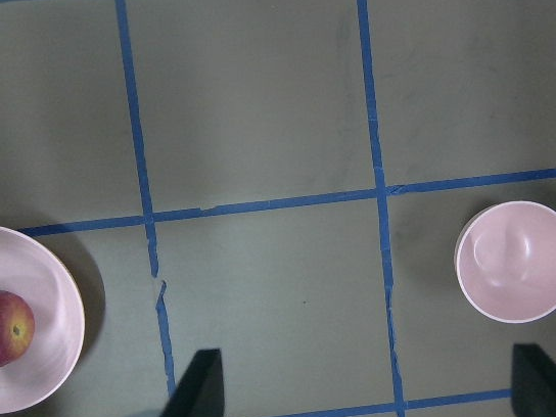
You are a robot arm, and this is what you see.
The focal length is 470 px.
Find the distance between the bowl at (516, 253) and the camera.
50.8 cm
how much further does the gripper need to advance to be level with the apple
28.6 cm
Lateral shift needed to align the end effector with the apple?
31.7 cm left
